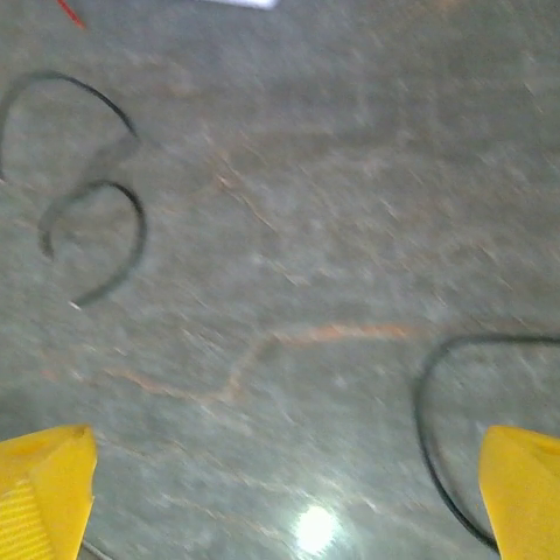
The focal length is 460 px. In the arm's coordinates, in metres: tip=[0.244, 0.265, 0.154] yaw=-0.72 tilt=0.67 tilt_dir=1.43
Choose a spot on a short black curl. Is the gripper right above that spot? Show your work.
Short black curl: pixel (140, 228)
Spot straight below the gripper: (403, 374)
Offset right in the picture ≈ -0.157 m
Offset up in the picture ≈ 0.084 m
Picture right, in the arm's axes = (cos(yaw), sin(yaw)) = (cos(-0.72), sin(-0.72)) = (0.752, -0.659)
Picture up, in the arm's axes = (-sin(yaw), cos(yaw)) = (0.659, 0.752)
Move = offset right × picture right + offset up × picture up = -0.157 × (0.752, -0.659) + 0.084 × (0.659, 0.752) = (-0.063, 0.167) m
Target = tip + move = (0.244, 0.265) + (-0.063, 0.167) = (0.181, 0.432) m
Length of the move = √((-0.063)² + 0.167²) = 0.178 m
Lined up (within 0.02 m)? 0.178 ≥ 0.02, so no
